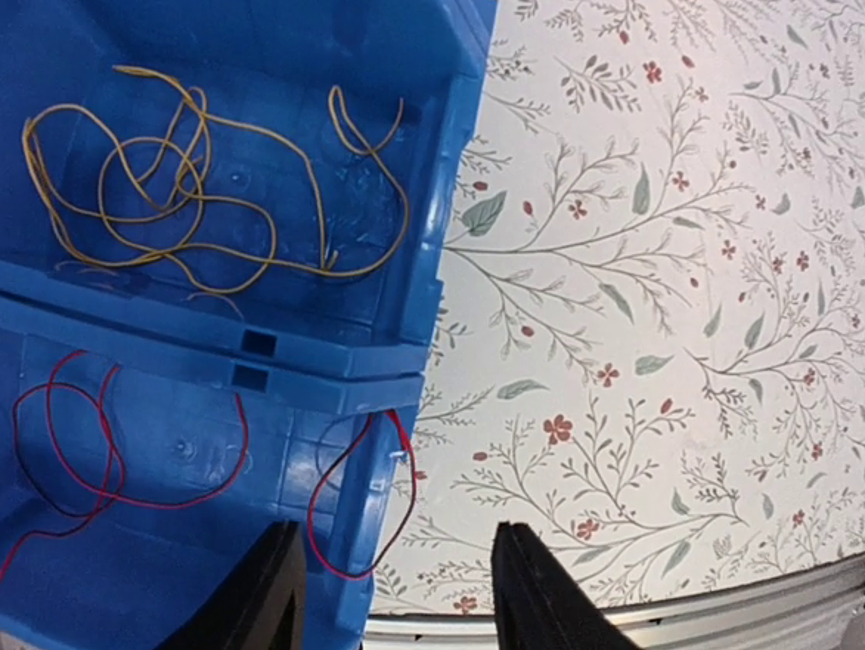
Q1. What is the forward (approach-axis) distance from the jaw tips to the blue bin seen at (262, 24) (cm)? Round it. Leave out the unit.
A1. 18

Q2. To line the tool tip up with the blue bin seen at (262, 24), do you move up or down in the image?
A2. up

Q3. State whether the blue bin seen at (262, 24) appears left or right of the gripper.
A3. left

